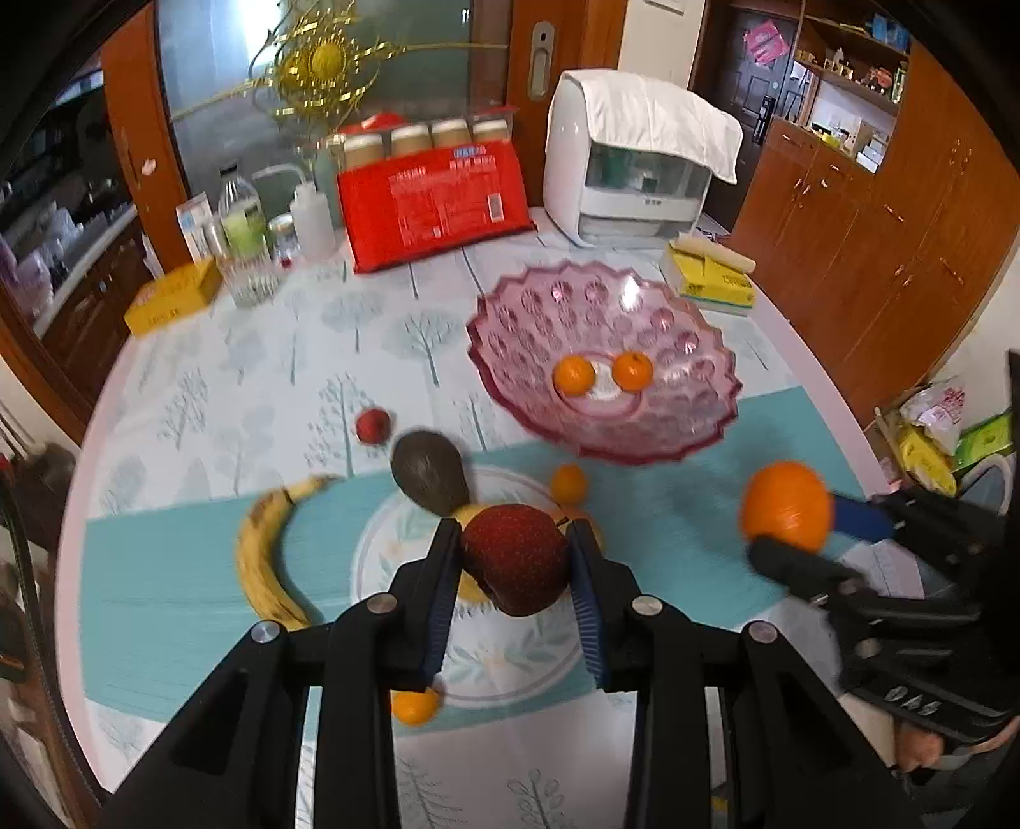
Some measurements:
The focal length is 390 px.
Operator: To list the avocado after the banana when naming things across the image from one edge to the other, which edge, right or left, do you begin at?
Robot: Left.
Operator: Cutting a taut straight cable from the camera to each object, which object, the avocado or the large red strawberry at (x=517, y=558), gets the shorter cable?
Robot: The large red strawberry.
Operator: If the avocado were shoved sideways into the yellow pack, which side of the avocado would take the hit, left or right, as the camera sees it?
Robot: Right.
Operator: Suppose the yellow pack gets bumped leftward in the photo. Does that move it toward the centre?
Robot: Yes.
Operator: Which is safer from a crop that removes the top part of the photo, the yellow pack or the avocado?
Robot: The avocado.
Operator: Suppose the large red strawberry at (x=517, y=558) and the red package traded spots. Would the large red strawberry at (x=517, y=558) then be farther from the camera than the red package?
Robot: Yes.
